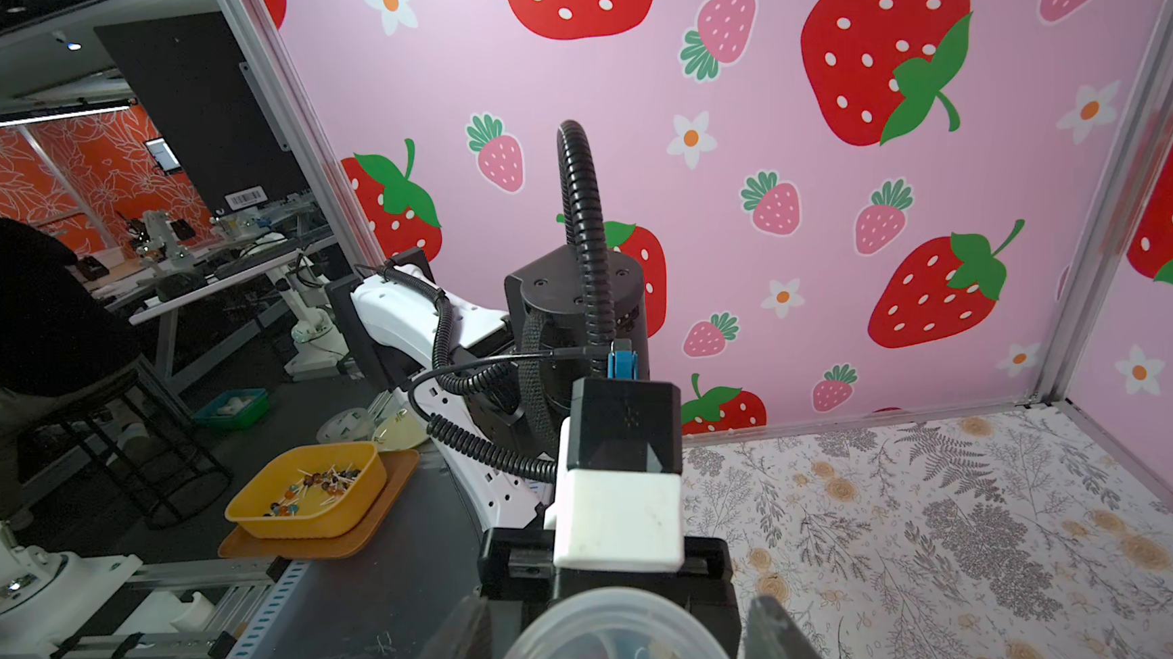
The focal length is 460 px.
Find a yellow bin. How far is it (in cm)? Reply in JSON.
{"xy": [318, 520], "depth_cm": 72.0}
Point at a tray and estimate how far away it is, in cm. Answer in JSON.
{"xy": [241, 545], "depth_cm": 77.7}
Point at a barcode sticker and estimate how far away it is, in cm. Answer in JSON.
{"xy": [250, 197], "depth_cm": 71.2}
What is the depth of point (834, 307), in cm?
70.1
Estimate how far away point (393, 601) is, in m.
0.645
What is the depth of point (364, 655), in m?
0.591
